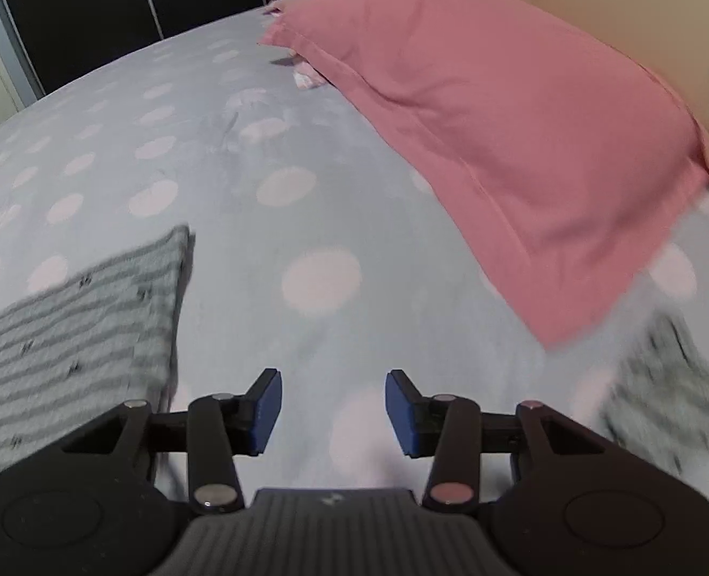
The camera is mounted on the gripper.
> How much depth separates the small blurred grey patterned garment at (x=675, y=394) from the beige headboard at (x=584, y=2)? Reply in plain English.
Just about 0.149 m.
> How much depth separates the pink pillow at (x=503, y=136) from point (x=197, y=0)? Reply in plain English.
Just about 1.053 m.
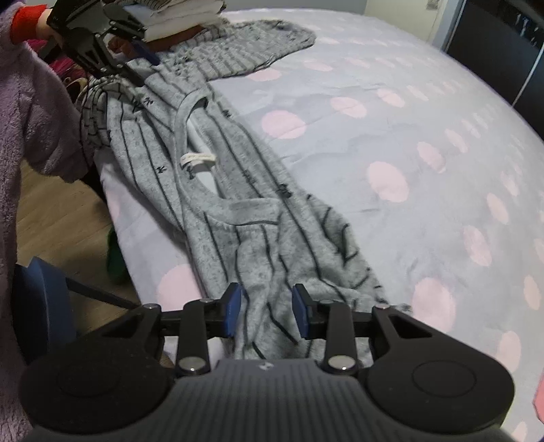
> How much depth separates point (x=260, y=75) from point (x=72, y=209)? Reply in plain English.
Just about 0.479 m.
